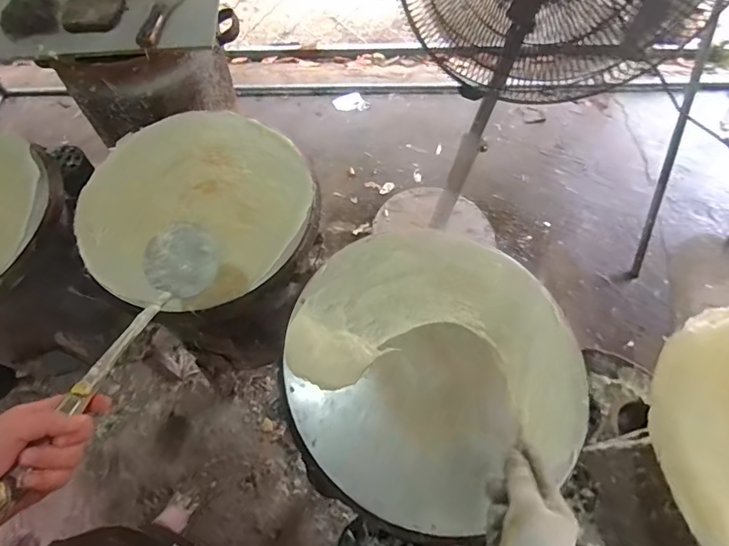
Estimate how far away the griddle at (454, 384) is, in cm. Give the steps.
Edge pixels: (430, 230), (430, 538)
Real size ≈ 41.8 cm
Size in pixels = 538 - 230 = 308 px
Focal length ≈ 450 px
Distance from the camera = focal length * real size / size in pixels = 450 * 41.8 / 308 = 61.1 cm
